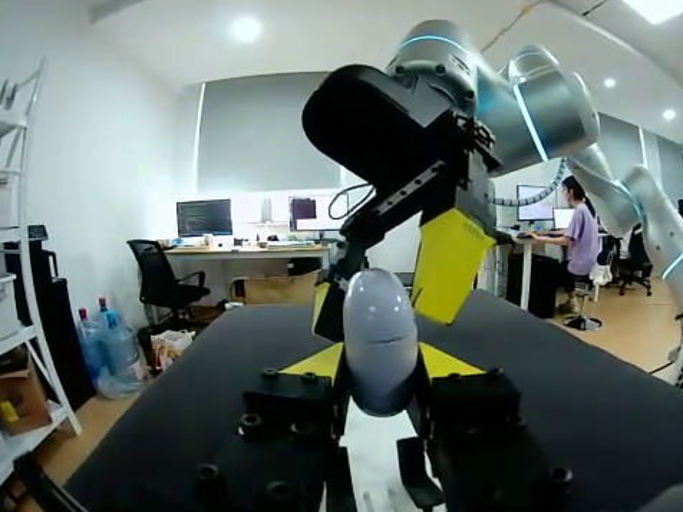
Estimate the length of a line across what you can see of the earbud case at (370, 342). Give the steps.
Real span ≈ 2.5 cm
Endpoints: (343, 342), (418, 342)
Span in the image = 418 - 343 = 75 px
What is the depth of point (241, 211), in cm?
263.7
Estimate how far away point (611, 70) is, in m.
2.103
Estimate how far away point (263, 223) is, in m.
2.640
